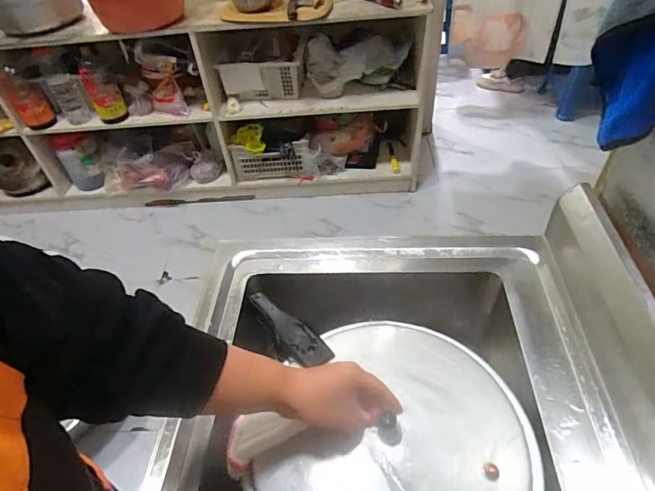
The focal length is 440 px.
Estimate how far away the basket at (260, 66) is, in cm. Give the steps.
Opposite edges: (215, 66), (304, 66)
True size ≈ 33.2 cm
Size in the image = 304 - 215 = 89 px
Distance = focal length * true size / size in the image = 440 * 33.2 / 89 = 164.1 cm
